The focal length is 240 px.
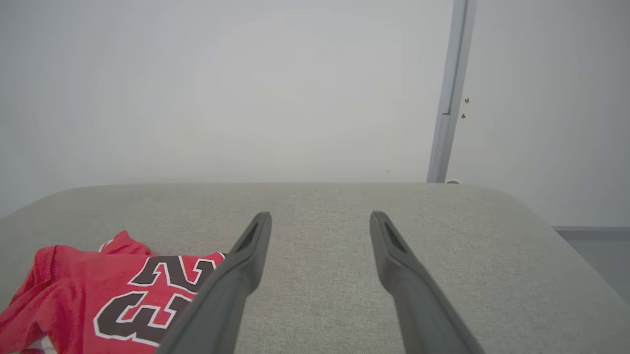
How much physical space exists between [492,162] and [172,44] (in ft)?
2.899

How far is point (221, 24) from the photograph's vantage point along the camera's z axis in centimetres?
53.0

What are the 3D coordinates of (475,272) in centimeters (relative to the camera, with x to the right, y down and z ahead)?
(18.2, 10.8, 27.3)

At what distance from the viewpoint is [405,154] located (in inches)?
25.02

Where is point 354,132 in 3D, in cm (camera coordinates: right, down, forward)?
(10.1, -11.1, 62.4)

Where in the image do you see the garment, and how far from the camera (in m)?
(98, 295), 0.211 m

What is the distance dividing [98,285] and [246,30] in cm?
52.9

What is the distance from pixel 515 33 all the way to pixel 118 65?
945mm

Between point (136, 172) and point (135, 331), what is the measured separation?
0.694 meters

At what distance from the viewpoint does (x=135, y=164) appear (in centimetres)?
72.6

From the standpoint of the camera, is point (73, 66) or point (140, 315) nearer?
point (140, 315)

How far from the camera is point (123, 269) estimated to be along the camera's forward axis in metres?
0.240

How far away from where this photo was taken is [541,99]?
0.596 metres

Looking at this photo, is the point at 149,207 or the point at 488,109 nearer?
the point at 149,207

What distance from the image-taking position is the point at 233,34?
538mm

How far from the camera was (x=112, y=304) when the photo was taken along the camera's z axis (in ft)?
0.681

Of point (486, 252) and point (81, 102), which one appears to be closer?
point (486, 252)

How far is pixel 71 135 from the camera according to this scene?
702 millimetres
